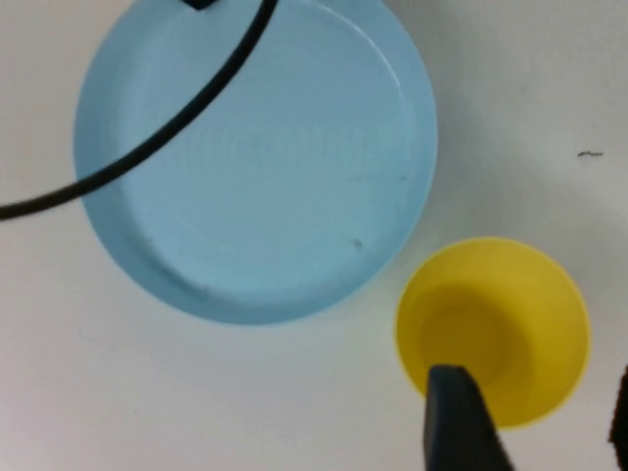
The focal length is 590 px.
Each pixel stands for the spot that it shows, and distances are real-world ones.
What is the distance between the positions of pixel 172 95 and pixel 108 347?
15.9 cm

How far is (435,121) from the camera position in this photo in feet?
1.105

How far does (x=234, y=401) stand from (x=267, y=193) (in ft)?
0.394

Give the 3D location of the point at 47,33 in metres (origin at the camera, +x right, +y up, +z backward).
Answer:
(-0.172, 0.139, -0.398)

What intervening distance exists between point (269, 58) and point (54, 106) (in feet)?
0.468

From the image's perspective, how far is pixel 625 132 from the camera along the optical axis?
0.338m

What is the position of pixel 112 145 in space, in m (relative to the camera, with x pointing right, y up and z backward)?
(-0.121, 0.060, -0.372)

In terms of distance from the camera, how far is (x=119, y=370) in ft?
1.111

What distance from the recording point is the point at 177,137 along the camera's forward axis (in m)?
0.359

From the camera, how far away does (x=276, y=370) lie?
0.328m

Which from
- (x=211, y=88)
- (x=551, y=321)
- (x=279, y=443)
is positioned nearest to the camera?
(x=551, y=321)

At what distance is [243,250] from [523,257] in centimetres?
15.5

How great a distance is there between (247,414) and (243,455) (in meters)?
0.021

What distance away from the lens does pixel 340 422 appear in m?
0.317

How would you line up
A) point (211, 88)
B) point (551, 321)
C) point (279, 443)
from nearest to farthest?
point (551, 321) → point (279, 443) → point (211, 88)

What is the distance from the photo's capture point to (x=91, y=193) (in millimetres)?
361

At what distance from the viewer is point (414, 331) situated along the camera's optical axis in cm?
31.7

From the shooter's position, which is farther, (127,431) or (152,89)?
(152,89)

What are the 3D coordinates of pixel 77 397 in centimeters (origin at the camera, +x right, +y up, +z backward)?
(-13.0, -8.8, -33.8)

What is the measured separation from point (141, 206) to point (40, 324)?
0.091 metres

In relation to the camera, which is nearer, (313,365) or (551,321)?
(551,321)

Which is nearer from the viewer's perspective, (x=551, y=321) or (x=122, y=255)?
(x=551, y=321)

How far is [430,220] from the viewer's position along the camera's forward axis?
1.101 ft
